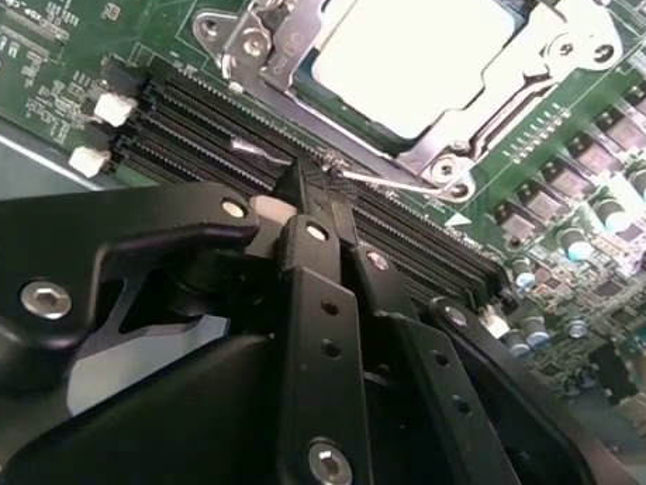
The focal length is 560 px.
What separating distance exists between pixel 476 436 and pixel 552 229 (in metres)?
0.134

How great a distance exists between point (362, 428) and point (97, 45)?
0.445 feet

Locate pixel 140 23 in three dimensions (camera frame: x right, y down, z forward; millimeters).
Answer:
(-51, -62, 151)

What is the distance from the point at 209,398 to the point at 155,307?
36 mm

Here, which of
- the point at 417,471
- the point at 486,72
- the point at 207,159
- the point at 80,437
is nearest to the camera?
the point at 80,437

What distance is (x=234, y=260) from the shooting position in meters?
0.107

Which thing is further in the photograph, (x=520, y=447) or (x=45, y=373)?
(x=520, y=447)

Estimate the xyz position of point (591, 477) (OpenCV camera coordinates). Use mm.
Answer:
(41, 36, 90)

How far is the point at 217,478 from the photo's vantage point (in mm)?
63

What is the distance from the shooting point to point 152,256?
92 millimetres

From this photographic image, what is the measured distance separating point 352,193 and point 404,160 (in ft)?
0.065

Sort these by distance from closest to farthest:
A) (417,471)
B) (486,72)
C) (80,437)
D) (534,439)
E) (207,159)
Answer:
(80,437), (417,471), (534,439), (486,72), (207,159)

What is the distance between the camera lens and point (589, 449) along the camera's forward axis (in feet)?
0.316

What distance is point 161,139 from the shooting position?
16.9cm

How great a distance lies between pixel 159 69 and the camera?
6.09 inches

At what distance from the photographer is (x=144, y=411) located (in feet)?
0.215

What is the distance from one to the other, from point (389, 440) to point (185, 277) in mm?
47

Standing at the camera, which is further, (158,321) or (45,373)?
(158,321)

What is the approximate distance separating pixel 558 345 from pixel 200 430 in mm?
201

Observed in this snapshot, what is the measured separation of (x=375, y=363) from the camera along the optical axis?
0.102m

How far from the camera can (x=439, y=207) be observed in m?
0.191

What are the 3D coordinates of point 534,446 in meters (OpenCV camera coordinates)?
(0.036, 0.035, 0.099)

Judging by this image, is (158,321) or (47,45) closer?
(158,321)
